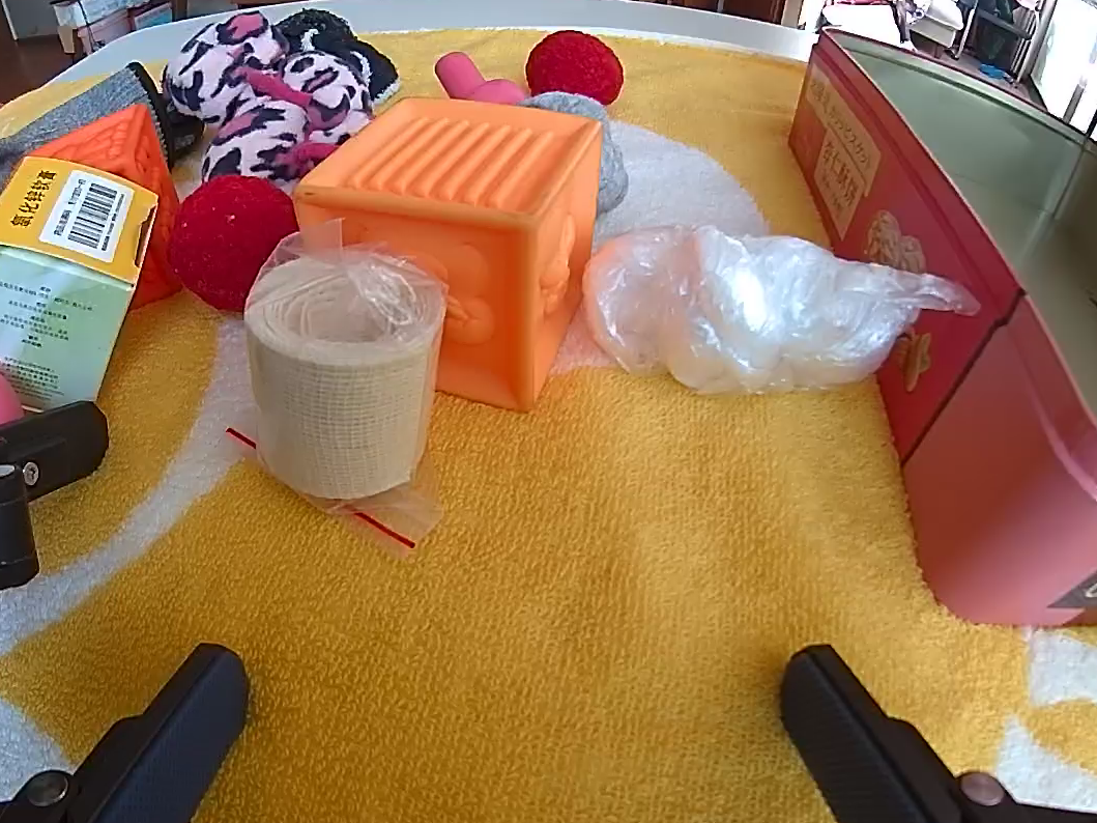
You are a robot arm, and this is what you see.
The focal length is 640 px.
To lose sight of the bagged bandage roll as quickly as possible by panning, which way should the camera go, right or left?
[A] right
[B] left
[A] right
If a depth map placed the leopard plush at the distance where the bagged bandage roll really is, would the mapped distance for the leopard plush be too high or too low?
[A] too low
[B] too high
[A] too low
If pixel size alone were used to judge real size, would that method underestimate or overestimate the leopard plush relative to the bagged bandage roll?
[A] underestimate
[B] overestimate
[A] underestimate
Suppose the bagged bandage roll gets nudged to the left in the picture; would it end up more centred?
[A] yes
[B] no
[B] no
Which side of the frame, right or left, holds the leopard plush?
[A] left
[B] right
[A] left
